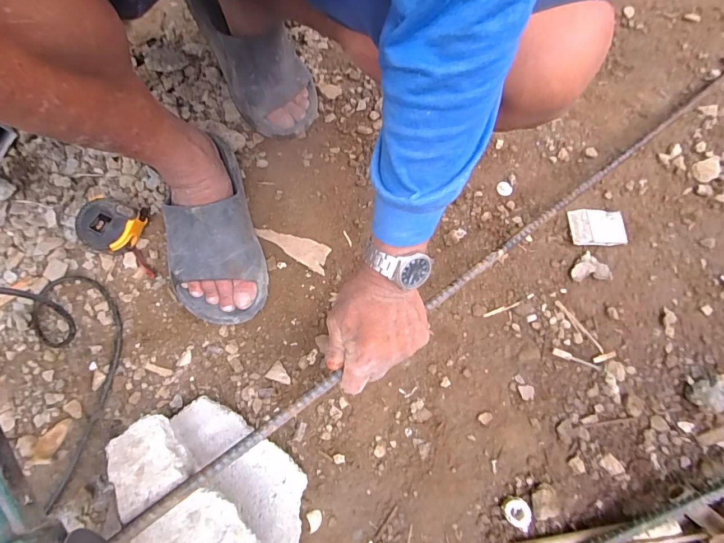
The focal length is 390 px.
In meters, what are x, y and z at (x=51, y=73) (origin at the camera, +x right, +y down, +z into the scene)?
(-0.189, -0.120, 0.233)

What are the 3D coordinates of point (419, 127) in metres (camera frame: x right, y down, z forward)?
(0.040, -0.102, 0.292)

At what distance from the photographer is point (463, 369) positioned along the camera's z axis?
0.48 meters

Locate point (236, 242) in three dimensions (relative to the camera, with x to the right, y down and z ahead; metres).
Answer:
(-0.152, -0.034, 0.465)

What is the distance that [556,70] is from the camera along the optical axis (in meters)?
0.32

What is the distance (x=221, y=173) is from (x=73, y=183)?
269 mm

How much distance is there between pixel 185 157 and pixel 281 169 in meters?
0.18

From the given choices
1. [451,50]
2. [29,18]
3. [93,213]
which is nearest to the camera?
[29,18]

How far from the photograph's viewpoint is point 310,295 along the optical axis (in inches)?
20.17

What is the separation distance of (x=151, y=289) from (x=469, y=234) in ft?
1.42

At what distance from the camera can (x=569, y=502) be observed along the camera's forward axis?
0.43m

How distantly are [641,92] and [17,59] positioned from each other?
81.1 centimetres

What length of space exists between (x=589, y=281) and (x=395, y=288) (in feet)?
1.05

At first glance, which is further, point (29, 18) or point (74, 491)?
point (74, 491)

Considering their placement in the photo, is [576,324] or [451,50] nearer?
[451,50]

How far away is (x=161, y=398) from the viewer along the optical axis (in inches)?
17.66

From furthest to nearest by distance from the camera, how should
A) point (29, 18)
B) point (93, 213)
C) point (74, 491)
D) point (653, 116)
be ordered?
1. point (653, 116)
2. point (93, 213)
3. point (74, 491)
4. point (29, 18)

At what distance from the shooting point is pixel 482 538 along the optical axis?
16.06 inches

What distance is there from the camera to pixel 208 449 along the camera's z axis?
408 mm

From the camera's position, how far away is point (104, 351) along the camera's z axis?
464 mm

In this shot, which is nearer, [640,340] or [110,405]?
[110,405]

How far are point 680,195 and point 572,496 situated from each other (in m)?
0.45

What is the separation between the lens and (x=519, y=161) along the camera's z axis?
61.0cm
